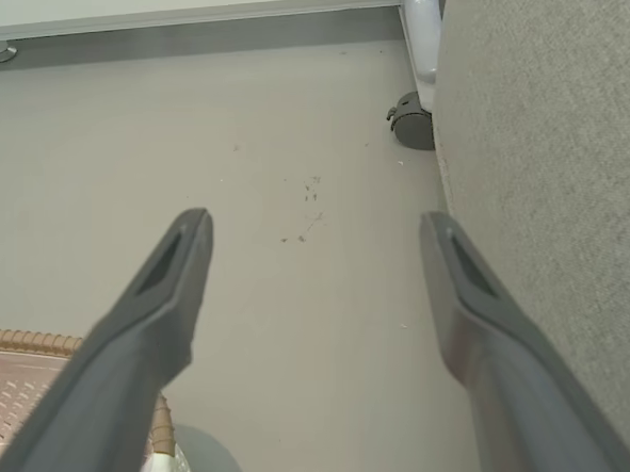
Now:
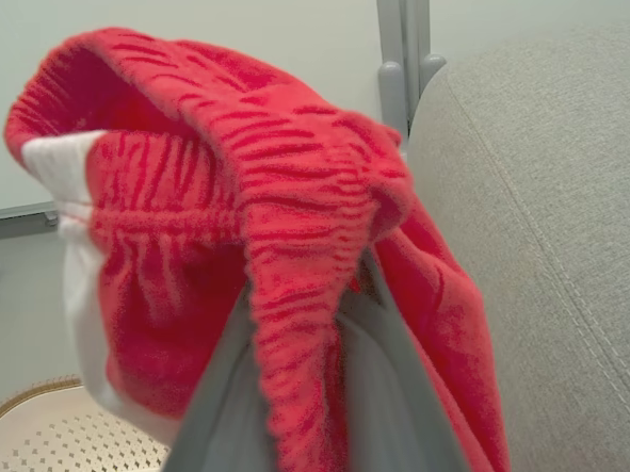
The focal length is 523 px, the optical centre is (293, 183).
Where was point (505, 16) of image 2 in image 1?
out of view
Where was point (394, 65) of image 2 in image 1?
out of view
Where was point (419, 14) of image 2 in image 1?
out of view
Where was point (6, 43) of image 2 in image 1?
out of view
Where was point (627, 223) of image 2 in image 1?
out of view
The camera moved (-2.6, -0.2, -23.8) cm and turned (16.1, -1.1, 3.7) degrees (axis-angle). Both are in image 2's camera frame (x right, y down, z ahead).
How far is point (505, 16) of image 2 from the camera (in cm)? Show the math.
Match in image 1: out of view, so can't triangulate
Estimated depth ~ 77.7 cm
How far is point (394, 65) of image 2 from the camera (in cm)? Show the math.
Match in image 1: out of view, so can't triangulate
Estimated depth ~ 81.0 cm
